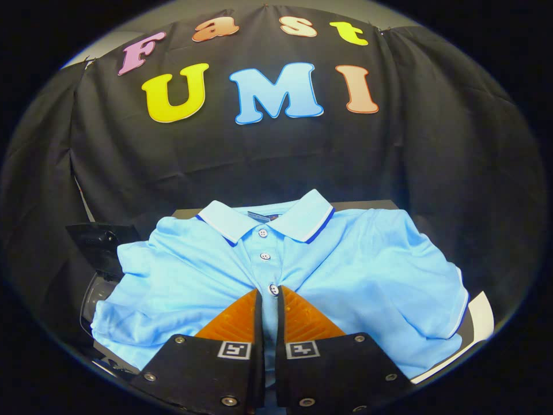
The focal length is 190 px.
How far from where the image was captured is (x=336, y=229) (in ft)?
0.648

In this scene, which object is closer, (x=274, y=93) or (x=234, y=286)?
(x=234, y=286)

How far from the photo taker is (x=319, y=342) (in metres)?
0.061

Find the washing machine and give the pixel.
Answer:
[94, 296]

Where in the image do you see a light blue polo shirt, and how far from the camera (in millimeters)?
(356,271), 150 millimeters

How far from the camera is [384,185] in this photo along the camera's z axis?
0.832m

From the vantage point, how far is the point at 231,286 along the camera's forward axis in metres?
0.145

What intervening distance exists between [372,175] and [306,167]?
332mm

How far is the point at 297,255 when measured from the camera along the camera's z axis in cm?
17.4

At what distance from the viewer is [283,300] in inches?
4.56

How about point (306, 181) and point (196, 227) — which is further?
point (306, 181)

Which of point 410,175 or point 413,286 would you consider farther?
point 410,175

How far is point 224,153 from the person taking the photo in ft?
2.422

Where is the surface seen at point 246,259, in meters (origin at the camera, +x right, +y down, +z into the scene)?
(-0.029, 0.056, 0.172)

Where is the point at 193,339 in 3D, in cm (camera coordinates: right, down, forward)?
(-3.8, 6.8, 5.8)

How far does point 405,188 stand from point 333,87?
62.3cm

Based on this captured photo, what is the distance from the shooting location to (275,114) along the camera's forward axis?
0.669 m

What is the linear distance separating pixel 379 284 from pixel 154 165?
2.961 feet

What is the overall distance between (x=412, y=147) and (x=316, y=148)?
467 mm
